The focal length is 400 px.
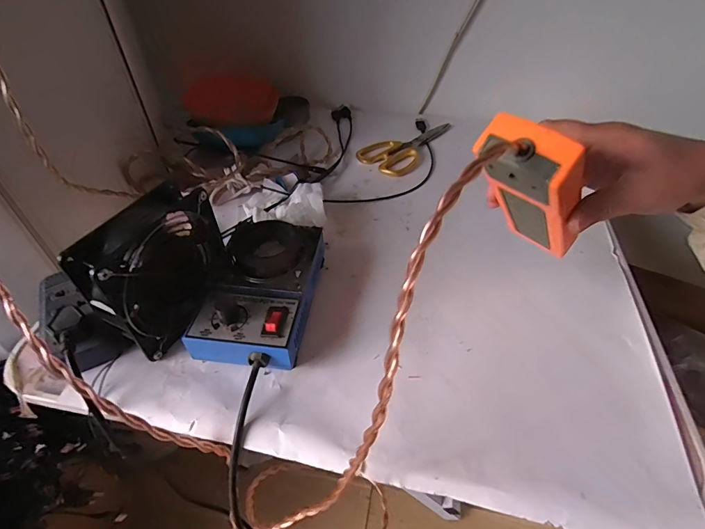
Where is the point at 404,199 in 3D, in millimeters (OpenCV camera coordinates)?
(68, -87, 531)

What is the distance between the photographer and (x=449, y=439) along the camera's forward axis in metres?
0.306

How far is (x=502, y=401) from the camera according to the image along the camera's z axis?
0.329 metres

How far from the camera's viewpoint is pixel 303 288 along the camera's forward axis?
0.368 m

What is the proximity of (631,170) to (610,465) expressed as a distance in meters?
0.214

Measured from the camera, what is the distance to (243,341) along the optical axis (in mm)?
329

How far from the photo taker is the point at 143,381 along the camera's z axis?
13.62 inches

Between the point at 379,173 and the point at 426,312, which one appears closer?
the point at 426,312

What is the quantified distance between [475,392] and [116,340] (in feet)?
1.046

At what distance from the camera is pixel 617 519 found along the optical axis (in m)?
0.269

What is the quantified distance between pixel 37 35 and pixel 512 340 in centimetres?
57.3

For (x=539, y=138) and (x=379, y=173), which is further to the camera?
(x=379, y=173)

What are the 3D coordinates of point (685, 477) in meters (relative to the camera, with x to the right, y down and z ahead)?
(0.238, 0.152, 0.285)

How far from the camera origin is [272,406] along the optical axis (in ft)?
1.072

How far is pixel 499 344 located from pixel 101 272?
33.3 cm

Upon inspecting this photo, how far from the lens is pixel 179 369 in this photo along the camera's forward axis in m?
0.355

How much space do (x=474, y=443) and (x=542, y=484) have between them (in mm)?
51

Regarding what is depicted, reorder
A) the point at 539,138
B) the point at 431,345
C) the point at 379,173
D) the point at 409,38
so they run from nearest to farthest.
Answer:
the point at 539,138
the point at 431,345
the point at 379,173
the point at 409,38

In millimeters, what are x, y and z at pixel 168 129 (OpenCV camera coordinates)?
(-272, -199, 586)

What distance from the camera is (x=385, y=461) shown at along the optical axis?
297 mm

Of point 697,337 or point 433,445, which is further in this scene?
point 697,337

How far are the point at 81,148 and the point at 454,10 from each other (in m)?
0.545

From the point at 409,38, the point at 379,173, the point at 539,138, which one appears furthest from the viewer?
the point at 409,38
